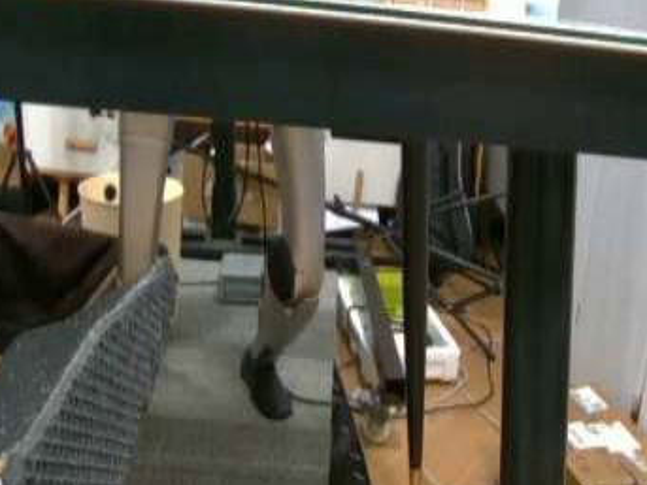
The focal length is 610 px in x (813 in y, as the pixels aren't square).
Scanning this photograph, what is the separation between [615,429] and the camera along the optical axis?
117.0 centimetres

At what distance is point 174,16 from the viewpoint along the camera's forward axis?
29.3 cm

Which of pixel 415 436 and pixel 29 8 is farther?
pixel 415 436

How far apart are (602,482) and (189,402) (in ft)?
2.460

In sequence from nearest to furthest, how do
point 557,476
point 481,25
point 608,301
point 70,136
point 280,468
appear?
point 481,25, point 557,476, point 280,468, point 608,301, point 70,136

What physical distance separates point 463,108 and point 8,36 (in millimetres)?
219

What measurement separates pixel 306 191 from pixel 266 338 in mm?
239

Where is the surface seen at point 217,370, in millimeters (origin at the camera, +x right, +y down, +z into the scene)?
(-214, 198, 1263)

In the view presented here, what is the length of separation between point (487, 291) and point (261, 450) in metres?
1.352

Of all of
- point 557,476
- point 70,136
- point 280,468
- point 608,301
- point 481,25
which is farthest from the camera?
point 70,136

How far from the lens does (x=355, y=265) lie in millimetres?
2073

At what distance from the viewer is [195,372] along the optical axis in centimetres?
124.1

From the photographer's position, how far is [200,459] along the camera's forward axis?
1.063 metres

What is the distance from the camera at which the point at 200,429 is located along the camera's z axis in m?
1.078

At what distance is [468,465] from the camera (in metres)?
1.386

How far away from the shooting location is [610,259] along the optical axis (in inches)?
52.57

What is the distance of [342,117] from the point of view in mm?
308

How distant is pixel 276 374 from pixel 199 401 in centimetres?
14.5

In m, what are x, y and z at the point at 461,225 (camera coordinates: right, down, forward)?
(0.570, -0.050, 2.488)

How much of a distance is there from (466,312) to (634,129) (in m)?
1.807

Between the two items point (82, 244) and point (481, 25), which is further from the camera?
point (82, 244)

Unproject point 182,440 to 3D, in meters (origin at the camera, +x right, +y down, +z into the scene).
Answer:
(-0.244, 0.259, 1.072)

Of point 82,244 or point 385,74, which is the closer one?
point 385,74
